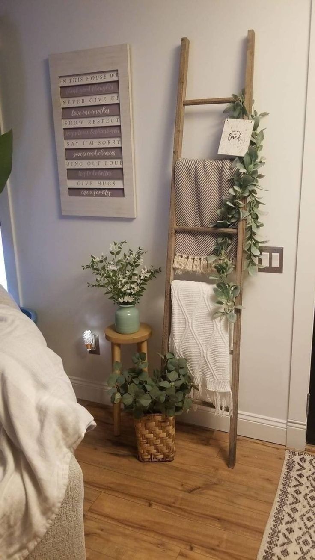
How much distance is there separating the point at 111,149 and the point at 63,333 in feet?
3.58

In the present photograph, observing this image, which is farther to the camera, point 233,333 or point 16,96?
point 16,96

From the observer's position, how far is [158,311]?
2.31m

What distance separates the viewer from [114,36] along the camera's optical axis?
6.90ft

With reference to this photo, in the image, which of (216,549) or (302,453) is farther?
(302,453)

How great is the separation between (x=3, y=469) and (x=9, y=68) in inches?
81.0

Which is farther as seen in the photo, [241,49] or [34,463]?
[241,49]

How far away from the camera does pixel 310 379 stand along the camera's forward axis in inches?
81.0

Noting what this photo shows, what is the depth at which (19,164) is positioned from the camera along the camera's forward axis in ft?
8.18

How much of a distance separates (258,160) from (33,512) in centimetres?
153

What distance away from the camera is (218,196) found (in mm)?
1912

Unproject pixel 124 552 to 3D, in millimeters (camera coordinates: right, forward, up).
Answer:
(-117, 1575, -960)

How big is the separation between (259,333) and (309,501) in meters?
0.72

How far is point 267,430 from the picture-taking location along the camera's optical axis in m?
2.16

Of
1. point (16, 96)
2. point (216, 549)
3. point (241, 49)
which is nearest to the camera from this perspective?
point (216, 549)

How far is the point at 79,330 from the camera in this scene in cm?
256

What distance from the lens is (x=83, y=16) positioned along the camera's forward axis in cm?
215

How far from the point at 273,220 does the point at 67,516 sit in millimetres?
1391

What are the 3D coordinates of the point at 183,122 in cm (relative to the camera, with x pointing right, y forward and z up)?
(12, 199, 70)

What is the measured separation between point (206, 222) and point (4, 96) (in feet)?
4.50

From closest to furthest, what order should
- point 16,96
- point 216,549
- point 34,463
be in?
1. point 34,463
2. point 216,549
3. point 16,96

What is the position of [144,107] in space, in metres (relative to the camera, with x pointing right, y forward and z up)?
(-0.06, 2.12, 0.82)

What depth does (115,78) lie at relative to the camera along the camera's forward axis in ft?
6.92
